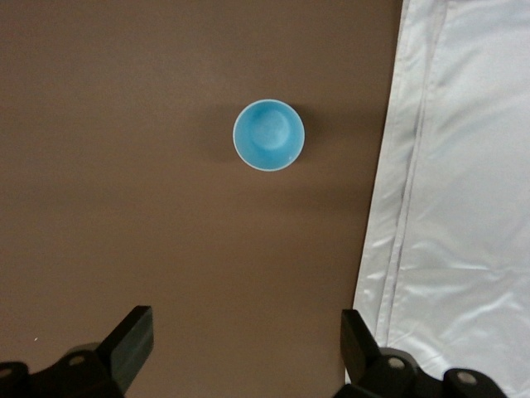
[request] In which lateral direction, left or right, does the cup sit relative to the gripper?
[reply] right
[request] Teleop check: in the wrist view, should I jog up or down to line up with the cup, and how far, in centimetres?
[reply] 12.7 up
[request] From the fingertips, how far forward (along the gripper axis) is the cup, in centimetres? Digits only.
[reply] 25.8
